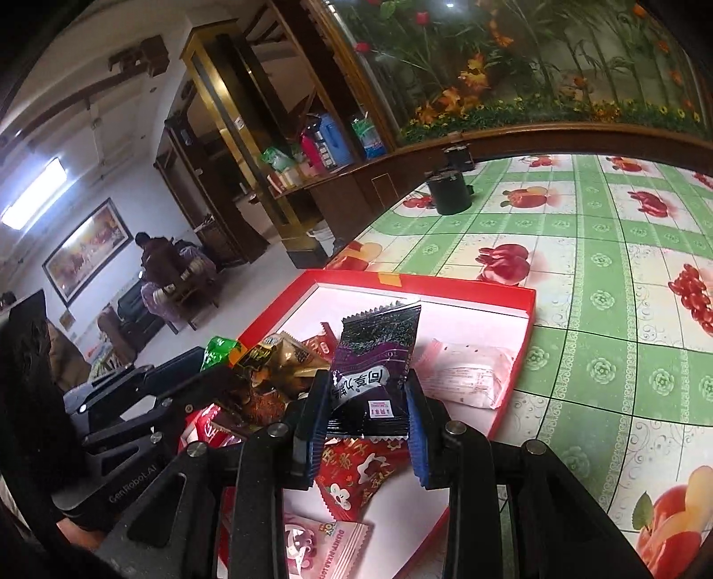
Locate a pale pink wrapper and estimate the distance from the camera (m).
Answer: (463, 374), 0.15 m
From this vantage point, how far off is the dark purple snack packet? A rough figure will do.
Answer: About 0.11 m from the camera.
